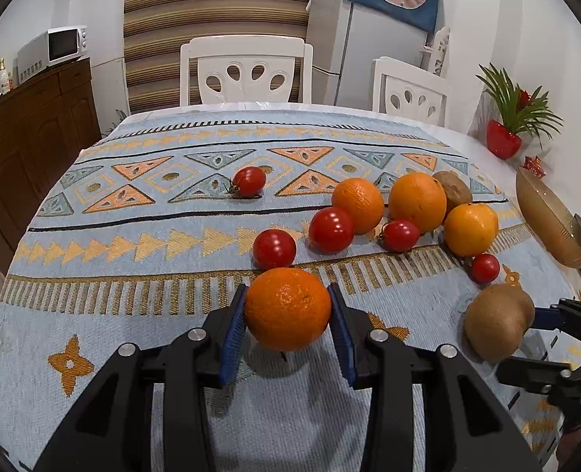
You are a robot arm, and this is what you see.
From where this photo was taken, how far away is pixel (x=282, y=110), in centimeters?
About 43.2 cm.
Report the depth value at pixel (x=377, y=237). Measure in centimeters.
19.8 cm or so.
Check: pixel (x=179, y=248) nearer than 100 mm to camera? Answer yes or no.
No
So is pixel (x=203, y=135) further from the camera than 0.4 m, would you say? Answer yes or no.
No
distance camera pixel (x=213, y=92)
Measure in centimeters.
Depth: 54.1 cm.
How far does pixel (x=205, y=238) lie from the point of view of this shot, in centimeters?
I'd estimate 17.5 cm.
